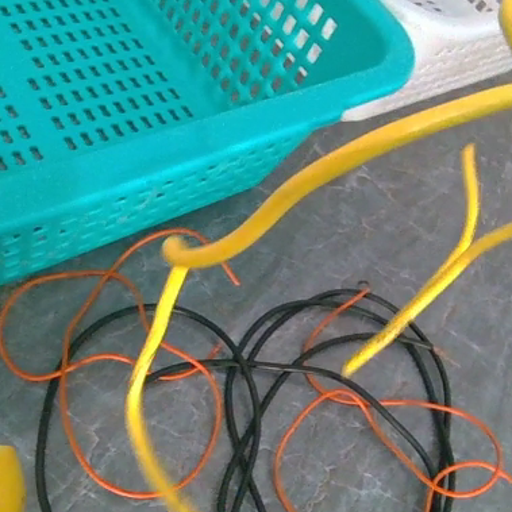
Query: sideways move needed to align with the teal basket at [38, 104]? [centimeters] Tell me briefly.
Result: 12.3 centimeters left, more or less.
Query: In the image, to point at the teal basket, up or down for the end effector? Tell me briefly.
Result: Direction: up.
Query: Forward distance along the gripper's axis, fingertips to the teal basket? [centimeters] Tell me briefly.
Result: About 22.5 centimeters.
